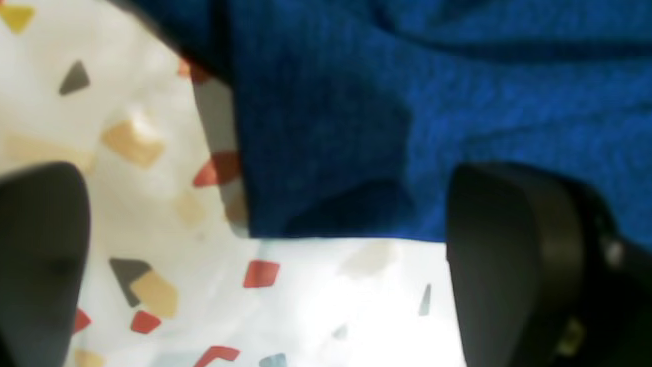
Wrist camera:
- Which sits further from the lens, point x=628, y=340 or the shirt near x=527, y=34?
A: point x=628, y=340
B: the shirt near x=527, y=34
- B
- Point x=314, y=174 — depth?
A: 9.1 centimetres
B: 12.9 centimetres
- B
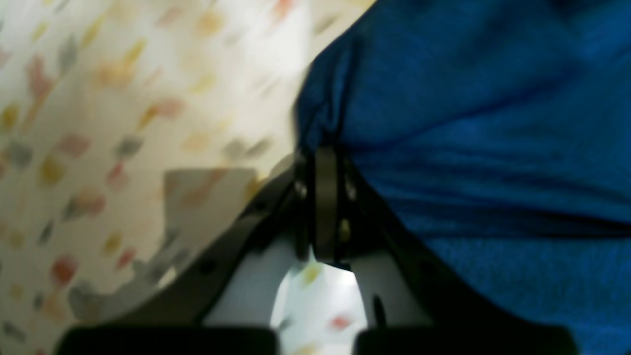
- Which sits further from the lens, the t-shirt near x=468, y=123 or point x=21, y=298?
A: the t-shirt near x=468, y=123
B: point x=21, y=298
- B
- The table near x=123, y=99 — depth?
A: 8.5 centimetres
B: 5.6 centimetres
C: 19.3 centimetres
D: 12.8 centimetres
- D
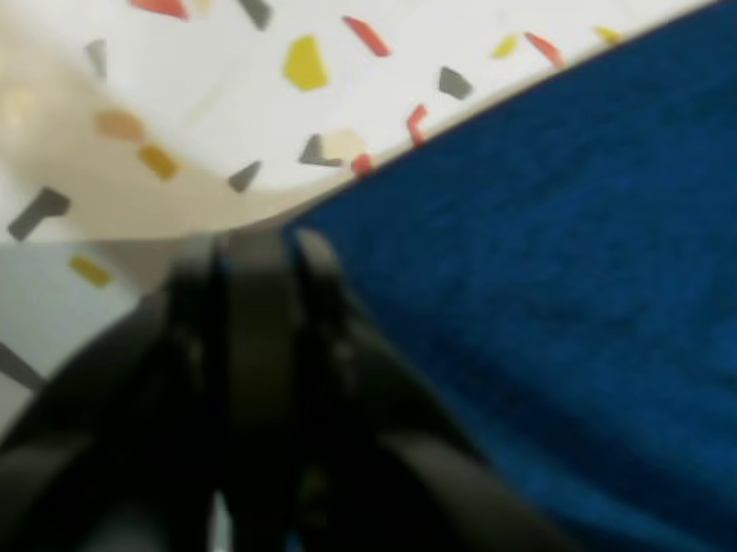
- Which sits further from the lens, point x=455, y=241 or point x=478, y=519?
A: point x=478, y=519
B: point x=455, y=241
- B
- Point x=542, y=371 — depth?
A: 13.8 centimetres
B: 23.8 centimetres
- B
